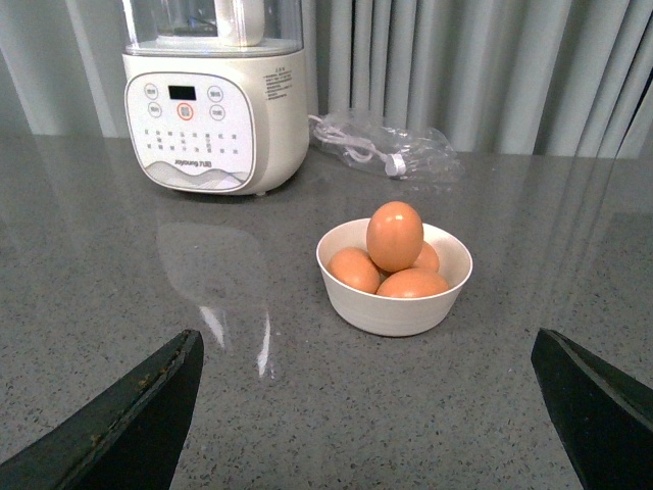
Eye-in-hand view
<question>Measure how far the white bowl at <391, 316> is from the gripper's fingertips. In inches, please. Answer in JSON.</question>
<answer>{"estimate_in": 7.3}</answer>
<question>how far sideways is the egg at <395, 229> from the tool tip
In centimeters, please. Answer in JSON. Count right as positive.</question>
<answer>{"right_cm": 4.0}</answer>
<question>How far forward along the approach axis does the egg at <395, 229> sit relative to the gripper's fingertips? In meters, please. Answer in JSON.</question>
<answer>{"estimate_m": 0.185}</answer>
